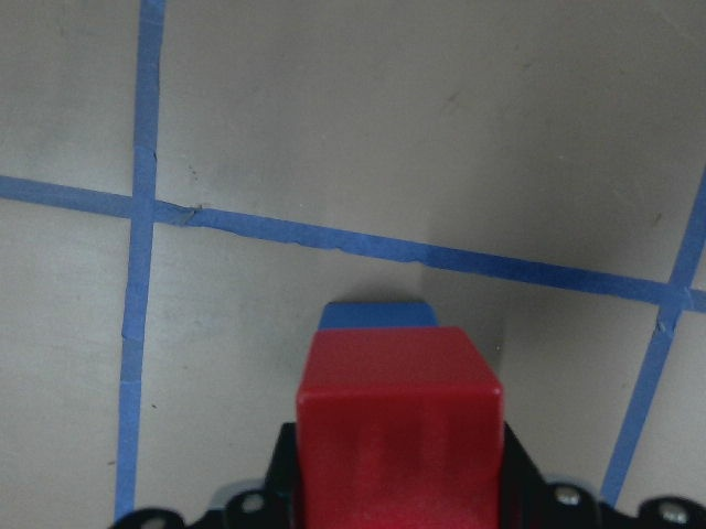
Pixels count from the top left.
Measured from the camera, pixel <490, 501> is 13.2 cm away.
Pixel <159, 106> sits 21.3 cm from the camera.
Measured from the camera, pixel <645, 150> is 21.1 cm away.
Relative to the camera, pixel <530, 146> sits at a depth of 21.2 cm.
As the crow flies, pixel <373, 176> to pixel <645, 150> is 11.3 cm.
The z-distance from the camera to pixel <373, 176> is 21.7 cm.
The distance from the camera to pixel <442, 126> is 21.1 cm.
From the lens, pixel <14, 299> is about 23.6 cm away.
